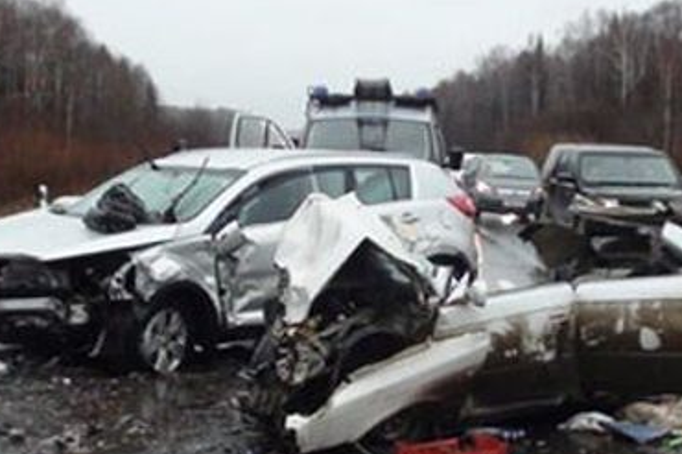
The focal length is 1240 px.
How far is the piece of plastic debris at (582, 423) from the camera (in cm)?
842.2
